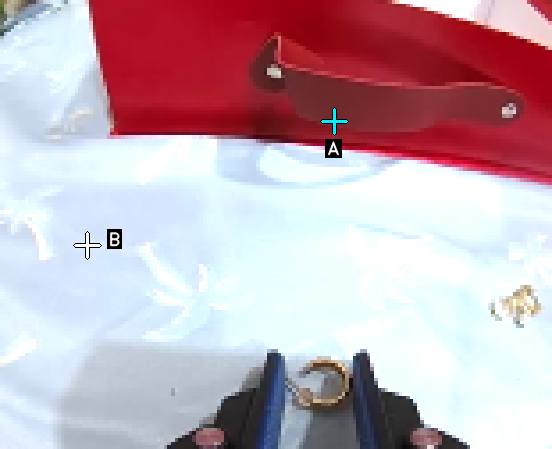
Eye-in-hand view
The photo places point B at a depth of 16.0 cm.
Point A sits 17.6 cm from the camera.
